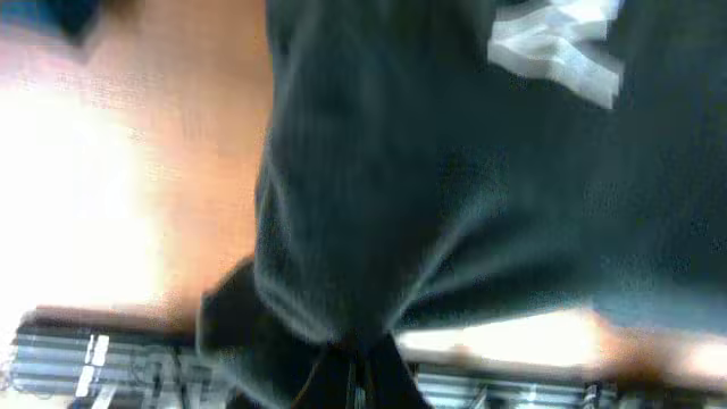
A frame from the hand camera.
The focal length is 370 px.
1. From the camera, how far is the surface at x=148, y=311?
Maybe 0.312m.
2. Depth ordering question: the surface at x=226, y=113 in front of the surface at x=551, y=356 relative to the camera?
yes
3. Find the depth of the surface at x=26, y=247.
The depth is 0.271m.
4. How far off is the surface at x=144, y=164 from whoever took this picture?
0.251m.
5. So how far away from us is the surface at x=91, y=205 in this picture?
The depth is 0.261m.
6. Let me know whether the surface at x=164, y=275 is farther from the camera than 0.4m.
no
7. Please estimate how far the surface at x=148, y=311 lies from the surface at x=164, y=275.
Close to 0.044m.
